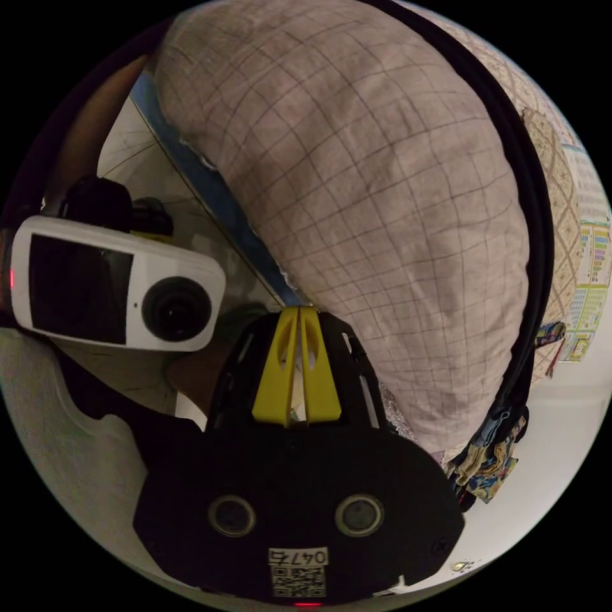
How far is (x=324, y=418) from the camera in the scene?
0.197ft

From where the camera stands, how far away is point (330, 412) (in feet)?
0.20

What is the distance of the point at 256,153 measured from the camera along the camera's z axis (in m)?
0.12
